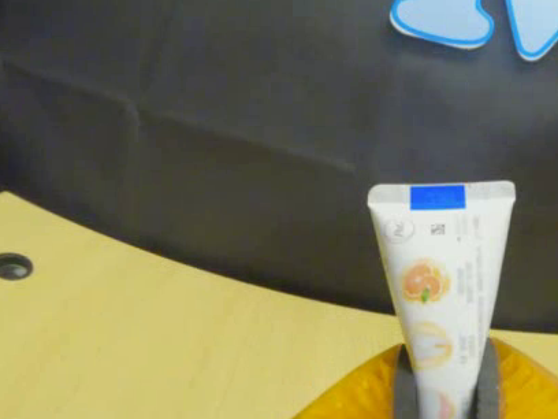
Q1. Depth estimate for the surface at <432, 44>, please. Roughly is fine.
A1. 43 cm

Q2. Depth estimate for the surface at <141, 400>, please. Roughly is fine.
A2. 33 cm

Q3. Depth estimate for the surface at <126, 51>, please. Roughly is fine.
A3. 52 cm

Q4. Depth estimate for the surface at <521, 130>, please. Roughly is fine.
A4. 44 cm

